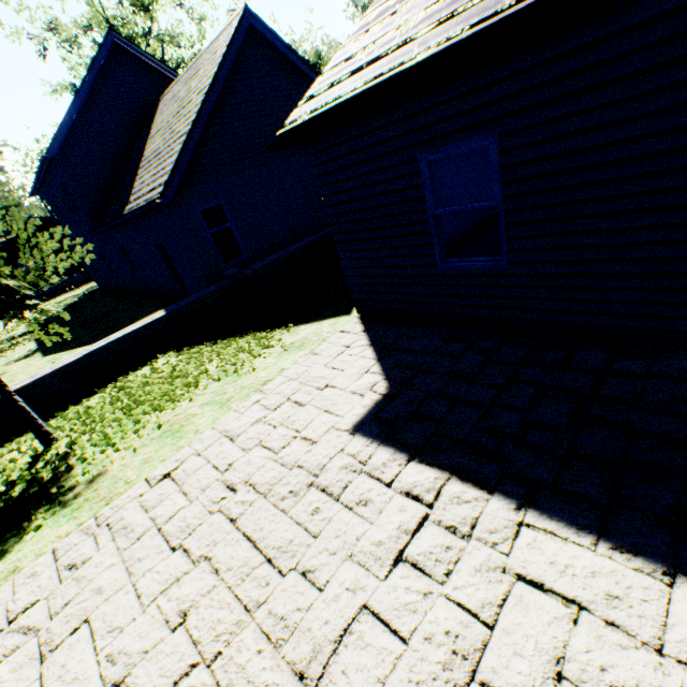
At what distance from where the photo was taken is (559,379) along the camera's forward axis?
153 inches

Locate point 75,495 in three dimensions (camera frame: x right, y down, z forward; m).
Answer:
(-3.67, 2.08, 4.71)

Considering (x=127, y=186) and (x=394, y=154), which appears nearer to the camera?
(x=394, y=154)

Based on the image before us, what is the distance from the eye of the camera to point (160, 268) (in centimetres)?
1412

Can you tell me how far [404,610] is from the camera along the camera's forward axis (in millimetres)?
2426

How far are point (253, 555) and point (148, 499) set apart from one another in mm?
1886

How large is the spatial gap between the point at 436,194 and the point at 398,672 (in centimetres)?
851

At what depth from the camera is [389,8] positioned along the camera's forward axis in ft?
15.0

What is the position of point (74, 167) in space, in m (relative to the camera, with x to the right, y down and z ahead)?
(-12.90, -8.42, 16.48)

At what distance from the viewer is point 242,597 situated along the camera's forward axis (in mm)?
2842

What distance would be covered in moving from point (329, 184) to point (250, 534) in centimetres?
523

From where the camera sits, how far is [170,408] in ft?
19.8

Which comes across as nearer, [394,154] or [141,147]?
[394,154]

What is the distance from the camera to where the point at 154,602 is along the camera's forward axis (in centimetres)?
303

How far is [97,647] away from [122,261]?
18485 millimetres

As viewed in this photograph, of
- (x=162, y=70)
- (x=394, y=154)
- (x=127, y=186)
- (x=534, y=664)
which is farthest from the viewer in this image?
(x=162, y=70)

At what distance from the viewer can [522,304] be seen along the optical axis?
185 inches

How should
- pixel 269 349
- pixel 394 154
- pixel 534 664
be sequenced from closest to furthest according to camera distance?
pixel 534 664 → pixel 394 154 → pixel 269 349

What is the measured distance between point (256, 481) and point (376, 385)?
6.46ft

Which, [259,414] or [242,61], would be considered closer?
[259,414]

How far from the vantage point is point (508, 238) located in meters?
4.36

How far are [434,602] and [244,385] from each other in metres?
4.40

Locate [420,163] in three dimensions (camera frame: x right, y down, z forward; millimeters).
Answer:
(1024, -2398, 4582)
